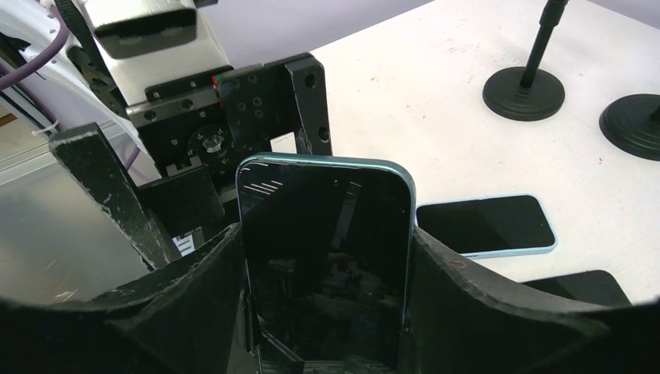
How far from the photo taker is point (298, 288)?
14.6 centimetres

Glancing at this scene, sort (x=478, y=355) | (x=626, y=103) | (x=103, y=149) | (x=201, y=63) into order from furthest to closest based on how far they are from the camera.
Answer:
(x=626, y=103)
(x=201, y=63)
(x=103, y=149)
(x=478, y=355)

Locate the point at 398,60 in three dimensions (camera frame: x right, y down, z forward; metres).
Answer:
(0.125, -0.240, 0.622)

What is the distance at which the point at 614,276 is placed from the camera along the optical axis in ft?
1.145

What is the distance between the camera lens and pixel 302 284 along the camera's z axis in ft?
0.477

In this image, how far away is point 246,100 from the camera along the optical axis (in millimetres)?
200

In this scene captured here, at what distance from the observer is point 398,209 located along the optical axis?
4.91 inches

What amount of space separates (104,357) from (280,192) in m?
0.083

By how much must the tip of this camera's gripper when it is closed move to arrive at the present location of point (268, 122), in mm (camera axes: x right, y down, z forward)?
(-38, -61, 67)

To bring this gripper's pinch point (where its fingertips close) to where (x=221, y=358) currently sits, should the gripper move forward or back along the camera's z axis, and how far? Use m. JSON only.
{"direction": "back", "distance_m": 0.039}

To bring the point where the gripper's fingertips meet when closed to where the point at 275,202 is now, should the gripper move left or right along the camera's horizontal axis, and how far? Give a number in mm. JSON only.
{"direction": "left", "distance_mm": 21}

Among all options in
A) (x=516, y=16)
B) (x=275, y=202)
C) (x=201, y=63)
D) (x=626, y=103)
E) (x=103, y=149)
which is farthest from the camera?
(x=516, y=16)

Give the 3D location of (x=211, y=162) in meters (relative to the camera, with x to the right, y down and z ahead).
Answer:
(-0.078, -0.018, 0.220)

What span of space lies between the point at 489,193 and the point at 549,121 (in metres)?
0.163

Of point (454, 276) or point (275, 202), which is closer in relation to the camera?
point (454, 276)

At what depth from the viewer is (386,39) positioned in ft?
2.191

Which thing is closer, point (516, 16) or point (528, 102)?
point (528, 102)

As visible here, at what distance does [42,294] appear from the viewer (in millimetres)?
450

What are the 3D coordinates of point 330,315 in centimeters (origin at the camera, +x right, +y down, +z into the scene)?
(0.0, 5.5, 14.6)

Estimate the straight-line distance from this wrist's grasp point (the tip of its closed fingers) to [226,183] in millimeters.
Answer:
110

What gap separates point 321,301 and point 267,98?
12.6 cm

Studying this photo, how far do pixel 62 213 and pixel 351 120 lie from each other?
19.16 inches

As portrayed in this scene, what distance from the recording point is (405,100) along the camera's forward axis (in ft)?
1.824

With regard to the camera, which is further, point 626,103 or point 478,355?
point 626,103

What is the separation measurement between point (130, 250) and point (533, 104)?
0.619 metres

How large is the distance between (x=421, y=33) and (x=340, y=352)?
2.178 feet

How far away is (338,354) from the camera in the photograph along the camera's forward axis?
0.149 m
